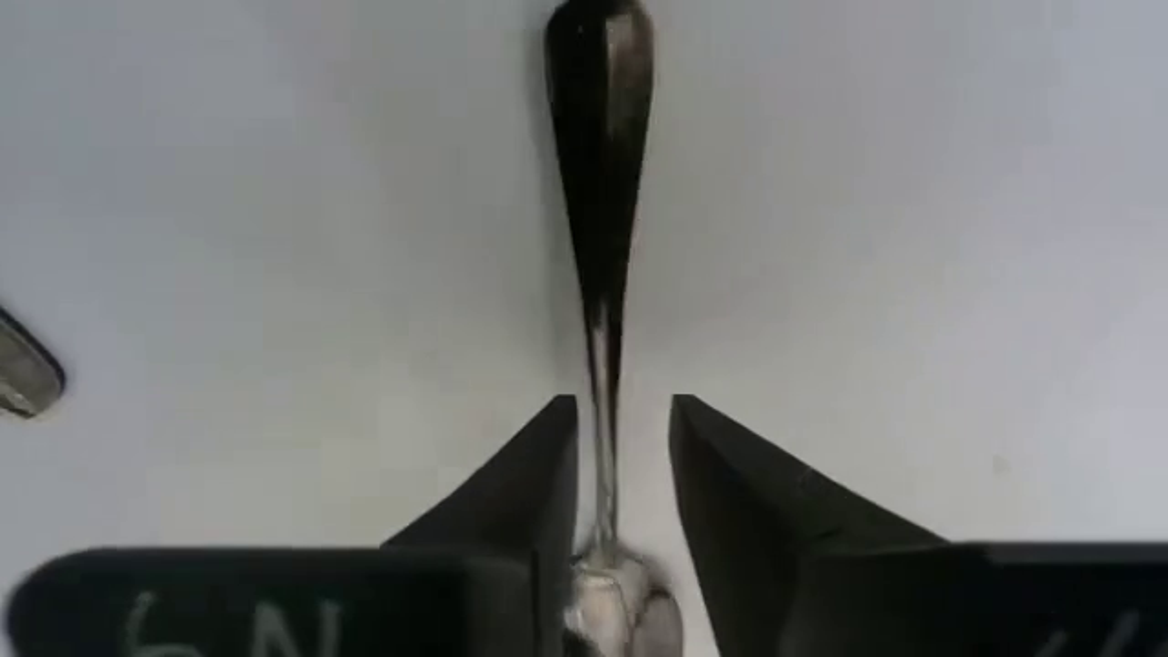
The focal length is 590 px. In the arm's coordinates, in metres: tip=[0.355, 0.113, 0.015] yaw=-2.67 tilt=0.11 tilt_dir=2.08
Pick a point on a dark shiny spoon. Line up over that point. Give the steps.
Dark shiny spoon: at (623, 612)
Going straight down, the gripper lands at: (631, 371)
Error right in the picture ≈ 0.000 m
Error up in the picture ≈ -0.066 m
Picture right, in the arm's axes = (cos(yaw), sin(yaw)) = (cos(-2.67), sin(-2.67)) = (-0.891, -0.454)
Picture up, in the arm's axes = (-sin(yaw), cos(yaw)) = (0.454, -0.891)
Move = error right × picture right + error up × picture up = 0.000 × (-0.891, -0.454) + (-0.066) × (0.454, -0.891) = (-0.030, 0.059) m
Target = tip + move = (0.355, 0.113) + (-0.030, 0.059) = (0.325, 0.172) m
Length of the move = √((-0.030)² + 0.059²) = 0.066 m
Lined up to begin with (within 0.02 m)? 0.066 ≥ 0.02, so no
